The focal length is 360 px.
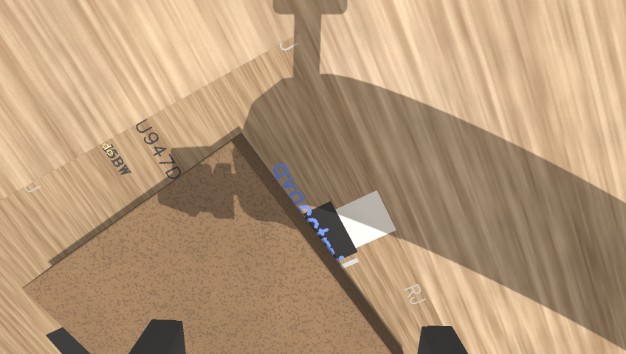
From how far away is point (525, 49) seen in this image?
20.6 centimetres

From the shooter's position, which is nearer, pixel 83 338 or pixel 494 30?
pixel 494 30

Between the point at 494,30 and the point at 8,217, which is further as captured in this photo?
the point at 8,217

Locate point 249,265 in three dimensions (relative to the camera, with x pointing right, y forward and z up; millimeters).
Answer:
(-39, 218, -54)

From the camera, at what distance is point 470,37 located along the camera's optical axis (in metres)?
0.20

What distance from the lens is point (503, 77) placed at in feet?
0.69

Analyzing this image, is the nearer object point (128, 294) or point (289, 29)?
point (289, 29)

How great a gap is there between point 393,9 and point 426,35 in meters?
0.02

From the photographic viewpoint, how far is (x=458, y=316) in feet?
0.85

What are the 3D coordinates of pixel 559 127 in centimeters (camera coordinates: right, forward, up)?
(15.1, 21.8, 3.0)

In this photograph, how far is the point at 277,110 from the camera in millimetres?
218

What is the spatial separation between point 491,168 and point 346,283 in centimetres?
11.9

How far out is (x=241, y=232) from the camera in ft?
0.69

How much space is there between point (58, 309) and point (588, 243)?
35.4cm

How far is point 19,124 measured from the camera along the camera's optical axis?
225 millimetres

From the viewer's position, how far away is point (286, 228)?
8.26 inches

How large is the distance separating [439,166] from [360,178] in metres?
0.05

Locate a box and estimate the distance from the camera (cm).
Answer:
(213, 271), 21.9 cm
